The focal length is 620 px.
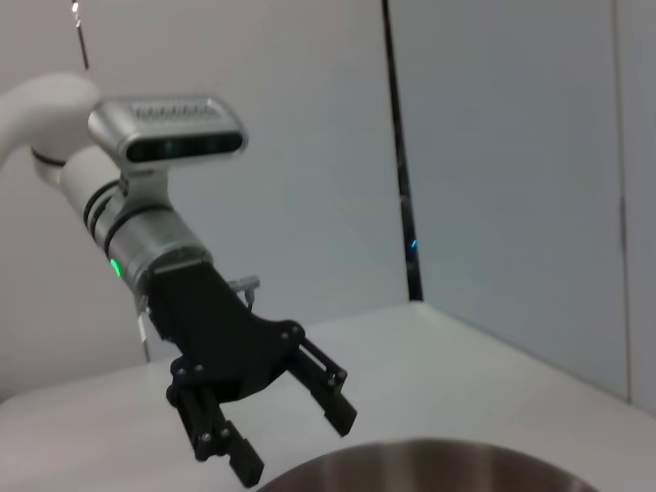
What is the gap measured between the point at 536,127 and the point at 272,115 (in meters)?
0.367

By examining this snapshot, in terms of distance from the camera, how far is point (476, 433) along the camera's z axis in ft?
1.891

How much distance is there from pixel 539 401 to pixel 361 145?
17.55 inches

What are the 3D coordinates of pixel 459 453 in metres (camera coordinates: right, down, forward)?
(0.078, 0.130, 0.393)

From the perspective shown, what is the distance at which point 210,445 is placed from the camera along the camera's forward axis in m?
0.330

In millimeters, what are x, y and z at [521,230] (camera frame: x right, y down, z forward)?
(209, -20, 699)

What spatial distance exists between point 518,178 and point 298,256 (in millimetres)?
349

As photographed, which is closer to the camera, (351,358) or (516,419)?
(516,419)

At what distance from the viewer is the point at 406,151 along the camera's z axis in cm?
91.2

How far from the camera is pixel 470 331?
2.716 feet

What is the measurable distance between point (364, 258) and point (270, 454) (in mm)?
414

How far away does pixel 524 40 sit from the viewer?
62.7 centimetres

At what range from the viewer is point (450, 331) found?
2.743 feet

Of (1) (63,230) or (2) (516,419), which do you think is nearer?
(2) (516,419)

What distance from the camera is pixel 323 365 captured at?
0.397 meters

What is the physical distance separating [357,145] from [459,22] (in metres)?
0.241

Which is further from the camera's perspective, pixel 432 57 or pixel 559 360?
pixel 432 57

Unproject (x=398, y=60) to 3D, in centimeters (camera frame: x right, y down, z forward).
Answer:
(8.9, -26.1, 87.2)

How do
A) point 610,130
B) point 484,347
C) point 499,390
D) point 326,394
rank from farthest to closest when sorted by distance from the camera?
point 484,347, point 499,390, point 610,130, point 326,394

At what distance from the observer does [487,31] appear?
0.677 meters

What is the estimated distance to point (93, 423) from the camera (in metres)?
0.684

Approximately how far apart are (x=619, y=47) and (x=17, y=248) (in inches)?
27.47

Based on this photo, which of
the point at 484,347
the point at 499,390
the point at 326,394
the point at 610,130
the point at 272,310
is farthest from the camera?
the point at 272,310
